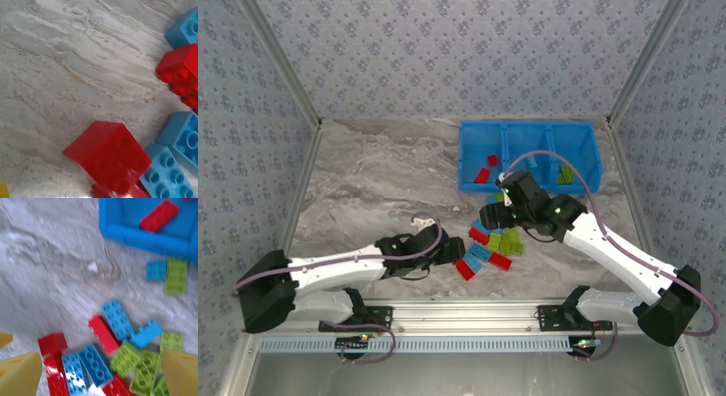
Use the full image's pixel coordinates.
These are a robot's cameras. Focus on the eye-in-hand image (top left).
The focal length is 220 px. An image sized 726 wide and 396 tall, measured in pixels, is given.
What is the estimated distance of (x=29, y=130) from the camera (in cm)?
13.3

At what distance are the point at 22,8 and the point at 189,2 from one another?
14.0 centimetres

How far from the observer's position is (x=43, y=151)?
5.36 inches

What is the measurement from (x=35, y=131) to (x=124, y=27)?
0.321ft

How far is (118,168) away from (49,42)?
0.291ft

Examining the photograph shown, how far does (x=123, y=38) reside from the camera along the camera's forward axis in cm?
16.3

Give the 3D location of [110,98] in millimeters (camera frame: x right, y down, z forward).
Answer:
(8, 0, 156)

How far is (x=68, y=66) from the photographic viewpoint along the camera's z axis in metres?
0.145

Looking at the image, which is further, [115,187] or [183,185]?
[183,185]

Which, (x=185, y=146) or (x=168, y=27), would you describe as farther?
(x=168, y=27)

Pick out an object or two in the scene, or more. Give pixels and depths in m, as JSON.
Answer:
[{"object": "red brick", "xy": [107, 152], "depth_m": 0.111}, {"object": "worktop", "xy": [12, 63], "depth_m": 0.132}, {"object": "adjoining light blue brick", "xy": [171, 192], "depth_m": 0.148}]

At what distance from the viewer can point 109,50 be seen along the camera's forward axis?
15.7 centimetres

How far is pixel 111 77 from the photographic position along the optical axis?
0.157m

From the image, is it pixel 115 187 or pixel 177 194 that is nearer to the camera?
pixel 115 187

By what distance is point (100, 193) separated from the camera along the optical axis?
5.35 inches

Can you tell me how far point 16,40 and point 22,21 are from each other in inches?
0.51

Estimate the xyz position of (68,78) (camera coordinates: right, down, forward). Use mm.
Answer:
(-20, -14, 145)

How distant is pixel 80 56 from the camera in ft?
0.489
